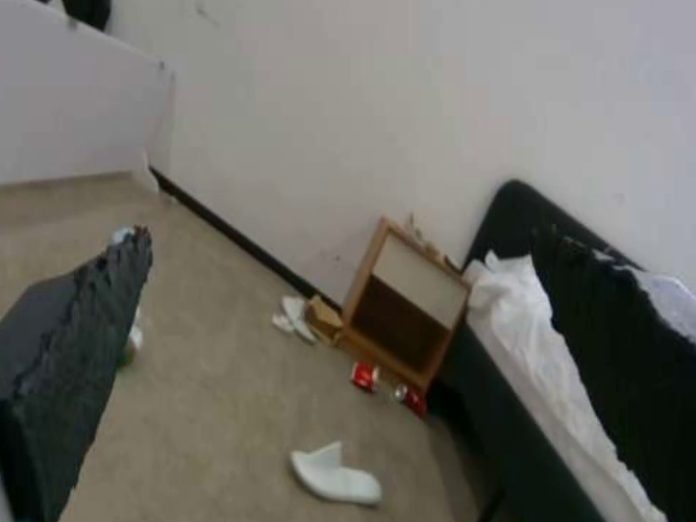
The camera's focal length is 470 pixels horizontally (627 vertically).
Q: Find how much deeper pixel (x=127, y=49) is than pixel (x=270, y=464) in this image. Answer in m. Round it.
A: 0.6 meters
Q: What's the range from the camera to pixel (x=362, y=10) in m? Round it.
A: 2.1 meters
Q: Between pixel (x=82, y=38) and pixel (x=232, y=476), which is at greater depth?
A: pixel (x=82, y=38)
